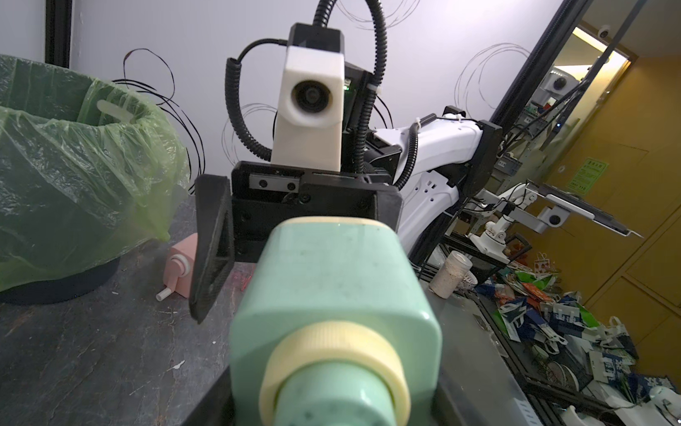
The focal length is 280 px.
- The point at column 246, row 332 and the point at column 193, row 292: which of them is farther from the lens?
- The point at column 193, row 292.
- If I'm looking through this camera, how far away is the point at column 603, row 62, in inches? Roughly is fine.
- 20 inches.
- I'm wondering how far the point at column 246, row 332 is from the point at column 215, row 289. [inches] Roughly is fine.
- Straight line: 5 inches.
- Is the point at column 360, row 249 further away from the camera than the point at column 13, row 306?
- No.
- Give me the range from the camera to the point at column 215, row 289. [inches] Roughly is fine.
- Close to 6 inches.
